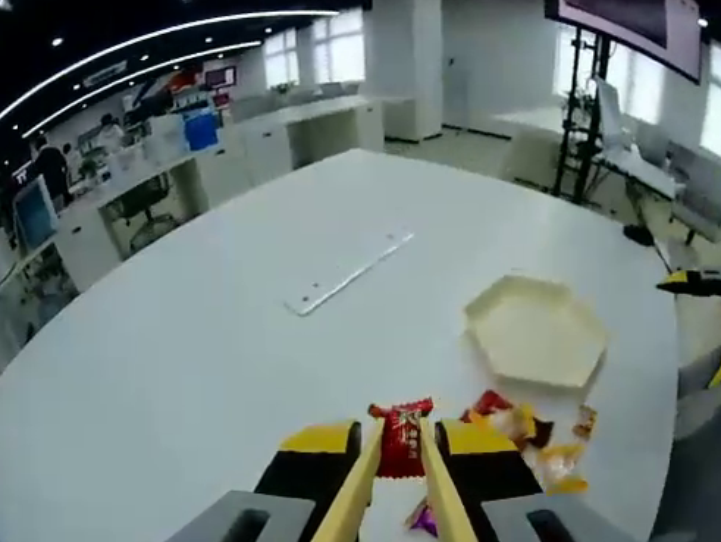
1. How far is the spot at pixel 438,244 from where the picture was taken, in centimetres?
61.0 centimetres
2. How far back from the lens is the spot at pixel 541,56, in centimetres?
301.2 centimetres
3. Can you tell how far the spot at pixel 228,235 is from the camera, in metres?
0.740 metres
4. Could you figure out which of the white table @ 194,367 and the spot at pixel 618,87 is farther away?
the spot at pixel 618,87
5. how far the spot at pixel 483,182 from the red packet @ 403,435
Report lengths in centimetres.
89.7 centimetres
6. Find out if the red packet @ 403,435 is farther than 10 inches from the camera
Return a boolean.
false
